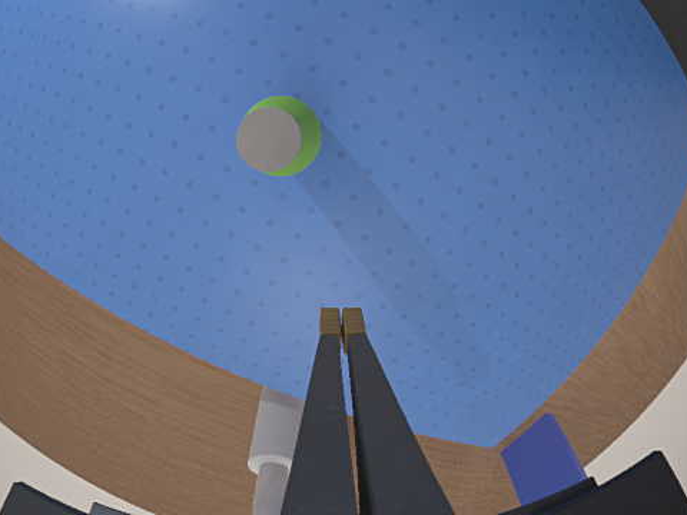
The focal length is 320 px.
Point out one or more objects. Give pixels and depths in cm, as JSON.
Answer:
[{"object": "bottle", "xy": [279, 136], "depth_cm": 13.4}]

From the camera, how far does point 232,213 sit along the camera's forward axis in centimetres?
28.8

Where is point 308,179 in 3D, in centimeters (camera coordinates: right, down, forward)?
(-3.1, -7.0, 28.0)

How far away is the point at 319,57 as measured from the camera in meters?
0.236

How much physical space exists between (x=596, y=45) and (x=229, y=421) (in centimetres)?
209.1

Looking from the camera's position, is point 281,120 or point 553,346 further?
point 553,346

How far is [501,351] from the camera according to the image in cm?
38.2

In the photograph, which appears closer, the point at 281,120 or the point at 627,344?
the point at 281,120

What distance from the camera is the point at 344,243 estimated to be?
1.008 feet

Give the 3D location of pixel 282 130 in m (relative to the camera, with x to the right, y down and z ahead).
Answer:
(-0.026, -0.057, 0.133)

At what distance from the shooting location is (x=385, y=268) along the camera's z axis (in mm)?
321

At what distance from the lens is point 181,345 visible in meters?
0.349

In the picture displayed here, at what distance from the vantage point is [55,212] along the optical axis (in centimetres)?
26.6

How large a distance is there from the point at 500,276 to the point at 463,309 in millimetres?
57

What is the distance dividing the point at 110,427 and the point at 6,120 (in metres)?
2.478

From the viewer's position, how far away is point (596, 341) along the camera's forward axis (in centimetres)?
40.0

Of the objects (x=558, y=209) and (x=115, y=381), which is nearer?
(x=558, y=209)

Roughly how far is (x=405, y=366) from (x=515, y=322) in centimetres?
15.4
